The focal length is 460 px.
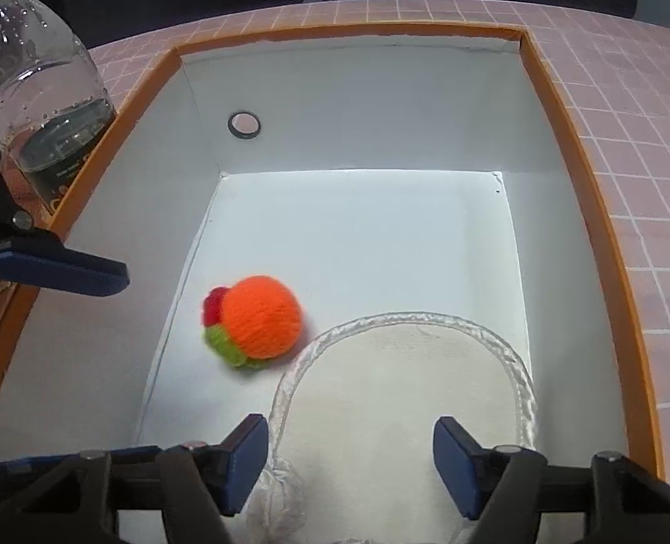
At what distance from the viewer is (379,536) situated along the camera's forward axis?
18.3 cm

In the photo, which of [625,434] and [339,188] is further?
[339,188]

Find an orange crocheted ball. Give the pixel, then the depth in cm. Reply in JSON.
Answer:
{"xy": [260, 325], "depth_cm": 22.1}

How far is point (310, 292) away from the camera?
10.82 inches

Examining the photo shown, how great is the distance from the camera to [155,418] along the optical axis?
23.7 cm

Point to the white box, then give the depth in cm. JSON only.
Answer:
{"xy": [359, 101], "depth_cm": 28.4}

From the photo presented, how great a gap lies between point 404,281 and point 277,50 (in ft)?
0.523

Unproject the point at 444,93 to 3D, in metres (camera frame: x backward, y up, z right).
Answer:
(-0.269, 0.111, 0.066)

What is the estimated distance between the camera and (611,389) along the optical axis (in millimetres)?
124

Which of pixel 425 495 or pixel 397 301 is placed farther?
pixel 397 301

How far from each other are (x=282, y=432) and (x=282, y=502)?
0.035 meters

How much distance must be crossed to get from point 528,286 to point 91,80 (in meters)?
0.254

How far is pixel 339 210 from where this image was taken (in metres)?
0.311

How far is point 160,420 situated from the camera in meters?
0.236

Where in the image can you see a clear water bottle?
(35,88)

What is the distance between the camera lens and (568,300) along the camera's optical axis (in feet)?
0.572

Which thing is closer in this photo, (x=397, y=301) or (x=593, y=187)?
(x=593, y=187)

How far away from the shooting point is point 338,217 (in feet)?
1.008

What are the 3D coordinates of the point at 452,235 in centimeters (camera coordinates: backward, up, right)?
(-28.8, 2.4, 7.4)

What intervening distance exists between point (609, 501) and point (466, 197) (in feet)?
0.862
